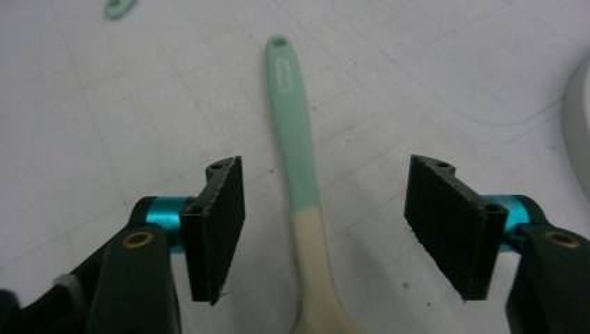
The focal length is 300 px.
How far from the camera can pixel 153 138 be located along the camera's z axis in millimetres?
142

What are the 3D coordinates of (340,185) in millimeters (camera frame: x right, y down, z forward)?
(19, 8, 128)

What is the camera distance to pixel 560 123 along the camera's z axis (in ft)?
0.47

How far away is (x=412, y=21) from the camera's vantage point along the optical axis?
0.605 ft

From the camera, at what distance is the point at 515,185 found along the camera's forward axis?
12.8 centimetres

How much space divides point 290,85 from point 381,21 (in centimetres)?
7.8

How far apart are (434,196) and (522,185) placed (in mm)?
75

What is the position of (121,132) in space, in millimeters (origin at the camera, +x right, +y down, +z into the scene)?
(-83, -16, 144)

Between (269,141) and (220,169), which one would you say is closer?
(220,169)

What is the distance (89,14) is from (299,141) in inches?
6.57

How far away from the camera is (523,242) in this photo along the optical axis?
63mm

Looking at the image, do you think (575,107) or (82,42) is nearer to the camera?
(575,107)

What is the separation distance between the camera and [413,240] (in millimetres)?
116

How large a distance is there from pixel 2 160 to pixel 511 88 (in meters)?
0.25

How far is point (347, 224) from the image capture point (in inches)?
4.71

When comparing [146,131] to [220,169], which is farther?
[146,131]

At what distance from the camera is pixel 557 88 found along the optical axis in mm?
156

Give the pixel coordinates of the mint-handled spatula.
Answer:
(302,173)
